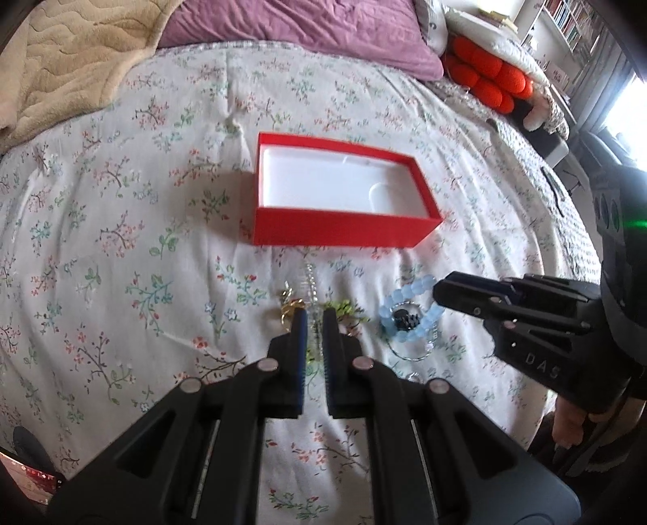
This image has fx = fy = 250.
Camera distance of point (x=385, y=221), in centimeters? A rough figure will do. Estimated at 21 centimeters.
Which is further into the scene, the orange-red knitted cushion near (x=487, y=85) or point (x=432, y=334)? The orange-red knitted cushion near (x=487, y=85) lies farther out.
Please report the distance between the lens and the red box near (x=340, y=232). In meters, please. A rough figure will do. It's 0.22 meters away.
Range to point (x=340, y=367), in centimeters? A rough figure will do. That's 8 centimeters.
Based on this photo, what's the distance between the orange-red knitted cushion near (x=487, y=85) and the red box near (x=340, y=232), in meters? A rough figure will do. About 0.93 meters, straight-line.
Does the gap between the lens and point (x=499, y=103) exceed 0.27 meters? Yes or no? Yes
